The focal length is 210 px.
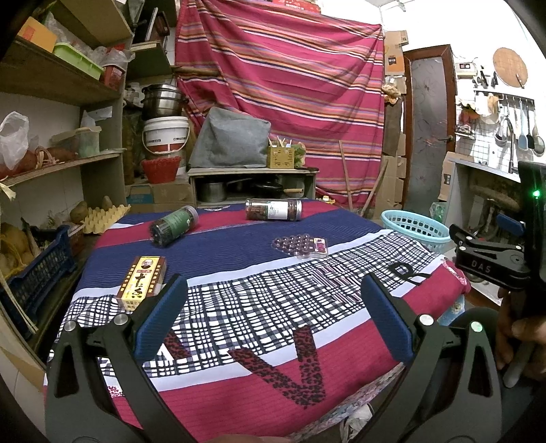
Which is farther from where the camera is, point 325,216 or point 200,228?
point 325,216

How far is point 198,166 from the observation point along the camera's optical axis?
49.32 inches

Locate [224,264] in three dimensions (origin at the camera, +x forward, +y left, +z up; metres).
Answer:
(0.366, 0.087, -0.085)

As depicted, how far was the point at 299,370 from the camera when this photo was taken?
0.173m

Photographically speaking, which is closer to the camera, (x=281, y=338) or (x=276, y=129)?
(x=281, y=338)

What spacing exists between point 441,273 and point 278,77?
1.571 meters

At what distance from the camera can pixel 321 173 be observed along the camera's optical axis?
1.752m

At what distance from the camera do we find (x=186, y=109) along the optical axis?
1.283 metres

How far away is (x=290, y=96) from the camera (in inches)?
56.73

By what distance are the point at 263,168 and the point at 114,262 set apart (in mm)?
1029

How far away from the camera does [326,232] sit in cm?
50.5

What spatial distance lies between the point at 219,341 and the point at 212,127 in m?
1.187

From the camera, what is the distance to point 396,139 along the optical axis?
1789 mm

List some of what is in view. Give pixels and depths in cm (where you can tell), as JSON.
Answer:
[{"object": "yellow-red box", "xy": [142, 282], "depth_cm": 26.1}, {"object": "light blue basket", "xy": [415, 229]}, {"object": "clear blister tray", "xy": [300, 246]}, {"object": "blue crate", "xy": [38, 273]}, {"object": "green-label jar", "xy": [174, 225], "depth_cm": 42.6}, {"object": "patterned cloth", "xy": [273, 273], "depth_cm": 34.7}]

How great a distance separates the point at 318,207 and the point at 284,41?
1.475 meters

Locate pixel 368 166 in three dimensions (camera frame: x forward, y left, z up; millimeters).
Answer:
(1882, -938, 498)

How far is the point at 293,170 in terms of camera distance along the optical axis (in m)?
1.232

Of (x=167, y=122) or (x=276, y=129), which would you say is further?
(x=276, y=129)
